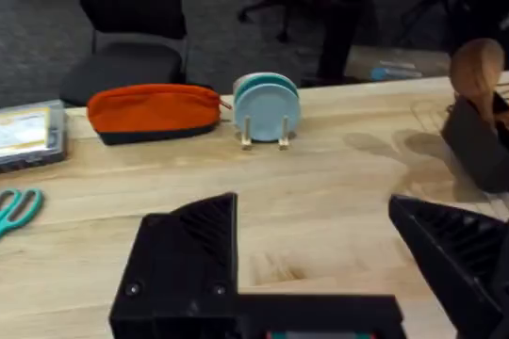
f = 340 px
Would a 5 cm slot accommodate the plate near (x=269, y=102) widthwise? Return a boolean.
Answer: False
